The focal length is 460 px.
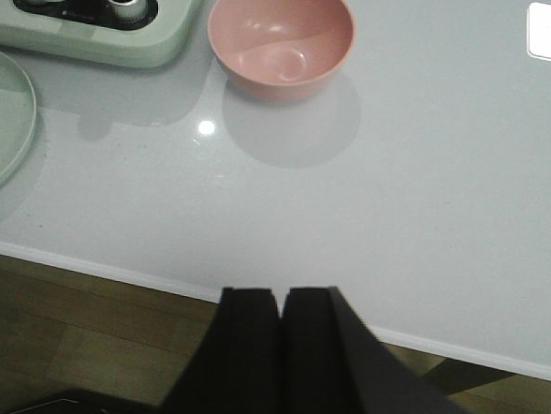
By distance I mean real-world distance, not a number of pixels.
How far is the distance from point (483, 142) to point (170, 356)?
87.6 centimetres

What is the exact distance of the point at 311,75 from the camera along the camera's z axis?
1.441 feet

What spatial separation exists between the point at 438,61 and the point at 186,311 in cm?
84.9

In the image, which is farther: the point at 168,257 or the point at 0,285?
the point at 0,285

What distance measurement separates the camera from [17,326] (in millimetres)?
1095

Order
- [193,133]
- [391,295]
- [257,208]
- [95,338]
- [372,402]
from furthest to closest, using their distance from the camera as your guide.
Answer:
[95,338] → [193,133] → [257,208] → [391,295] → [372,402]

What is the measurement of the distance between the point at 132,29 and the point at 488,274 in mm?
371

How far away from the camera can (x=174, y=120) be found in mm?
440

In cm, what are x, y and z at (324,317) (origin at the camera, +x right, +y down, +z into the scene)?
(1.0, 2.3, 9.8)

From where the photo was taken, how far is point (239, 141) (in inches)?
17.06

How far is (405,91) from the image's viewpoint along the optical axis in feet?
1.514

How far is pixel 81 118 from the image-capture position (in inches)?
17.14

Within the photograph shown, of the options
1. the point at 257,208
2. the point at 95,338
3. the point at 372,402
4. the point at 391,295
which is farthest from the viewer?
the point at 95,338

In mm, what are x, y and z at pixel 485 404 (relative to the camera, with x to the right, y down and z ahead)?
(483, 451, 1079)

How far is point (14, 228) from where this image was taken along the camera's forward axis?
1.279 feet

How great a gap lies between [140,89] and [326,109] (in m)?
0.184

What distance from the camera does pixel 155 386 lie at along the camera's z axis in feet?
3.458

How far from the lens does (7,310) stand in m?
1.107

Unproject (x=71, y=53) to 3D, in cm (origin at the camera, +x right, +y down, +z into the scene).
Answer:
(-18.8, -14.1, 42.4)

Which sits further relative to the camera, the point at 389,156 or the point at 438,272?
the point at 389,156

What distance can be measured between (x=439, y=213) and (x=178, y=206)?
0.756 ft

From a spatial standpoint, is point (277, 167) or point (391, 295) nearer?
point (391, 295)
